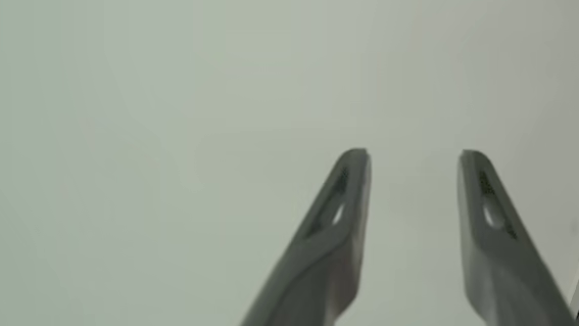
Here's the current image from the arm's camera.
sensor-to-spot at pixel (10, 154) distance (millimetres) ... 791
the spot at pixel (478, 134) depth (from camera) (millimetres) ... 687
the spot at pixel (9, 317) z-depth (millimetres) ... 969
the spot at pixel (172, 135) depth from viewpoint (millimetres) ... 751
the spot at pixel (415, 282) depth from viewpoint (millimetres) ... 858
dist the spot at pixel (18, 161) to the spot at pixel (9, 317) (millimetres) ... 321
